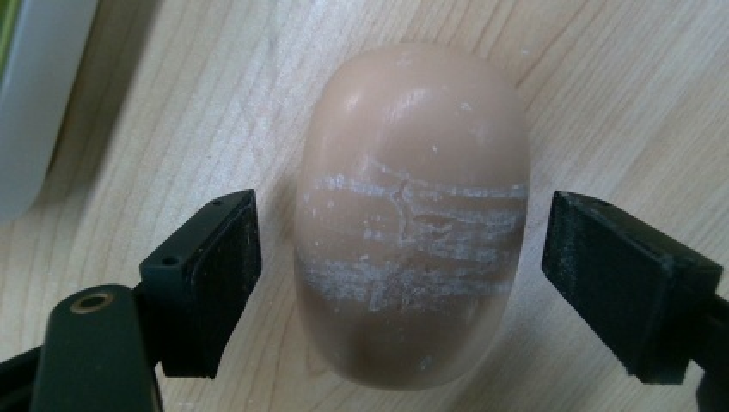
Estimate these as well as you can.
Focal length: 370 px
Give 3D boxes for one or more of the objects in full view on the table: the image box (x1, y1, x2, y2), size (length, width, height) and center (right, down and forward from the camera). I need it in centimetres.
- brown soap bar: [294, 45, 530, 390]; [8.4, 5.3, 2.8]; [1.1, 0.4, 9.8] cm

